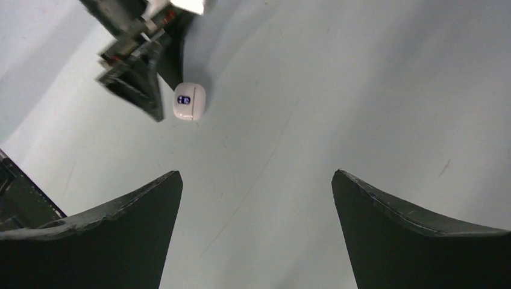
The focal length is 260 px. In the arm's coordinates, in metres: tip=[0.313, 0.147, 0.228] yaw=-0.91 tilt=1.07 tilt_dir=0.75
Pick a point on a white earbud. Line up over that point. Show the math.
White earbud: at (188, 105)
Where the gripper would land: (283, 184)
Error right in the picture: about -0.132 m
Error up in the picture: about 0.112 m
Picture right, in the arm's axes = (cos(yaw), sin(yaw)) = (cos(-0.91), sin(-0.91)) = (0.614, -0.790)
Picture up, in the arm's axes = (-sin(yaw), cos(yaw)) = (0.790, 0.614)
Move = error right * picture right + error up * picture up = -0.132 * (0.614, -0.790) + 0.112 * (0.790, 0.614) = (0.007, 0.173) m
Goal = tip + move = (0.313, 0.147) + (0.007, 0.173) = (0.320, 0.320) m
Length of the move = sqrt(0.007^2 + 0.173^2) = 0.173 m
Lined up to begin with (within 0.02 m)? 0.173 >= 0.02, so no
